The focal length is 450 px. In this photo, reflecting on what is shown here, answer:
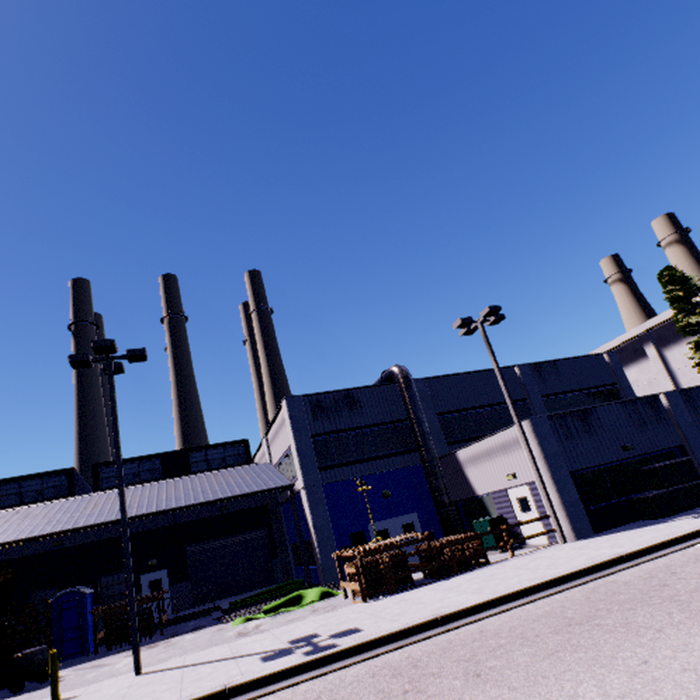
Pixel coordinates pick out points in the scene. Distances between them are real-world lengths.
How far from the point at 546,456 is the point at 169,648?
16.4 meters

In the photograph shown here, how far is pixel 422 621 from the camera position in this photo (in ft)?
33.3

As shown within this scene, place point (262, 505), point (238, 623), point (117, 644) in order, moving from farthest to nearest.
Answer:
point (262, 505) → point (117, 644) → point (238, 623)

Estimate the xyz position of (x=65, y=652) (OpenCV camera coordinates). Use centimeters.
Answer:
(-1266, 1353, 1806)

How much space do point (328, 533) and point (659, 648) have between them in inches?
683

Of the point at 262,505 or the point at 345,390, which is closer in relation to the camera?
the point at 345,390

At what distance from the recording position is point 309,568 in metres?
24.3

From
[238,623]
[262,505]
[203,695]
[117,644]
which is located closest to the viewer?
[203,695]

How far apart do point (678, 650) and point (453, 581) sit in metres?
9.15

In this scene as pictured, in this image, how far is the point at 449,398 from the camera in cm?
2831

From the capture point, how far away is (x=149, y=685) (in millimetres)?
10007

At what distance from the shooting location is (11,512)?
931 inches

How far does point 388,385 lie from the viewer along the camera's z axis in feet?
89.7

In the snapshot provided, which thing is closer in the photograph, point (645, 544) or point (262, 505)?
point (645, 544)

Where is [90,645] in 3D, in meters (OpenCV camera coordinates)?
(-12.02, 13.79, 18.93)

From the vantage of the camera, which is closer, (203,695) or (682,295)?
(203,695)

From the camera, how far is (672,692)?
5284 millimetres

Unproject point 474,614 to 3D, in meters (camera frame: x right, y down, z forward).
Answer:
(2.97, 6.47, 10.57)

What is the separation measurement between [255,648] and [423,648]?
5.08 meters

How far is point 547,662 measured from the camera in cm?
695

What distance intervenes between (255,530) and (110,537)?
28.4 ft

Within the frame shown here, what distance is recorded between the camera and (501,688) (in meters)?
6.37

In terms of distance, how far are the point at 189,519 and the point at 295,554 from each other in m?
7.17
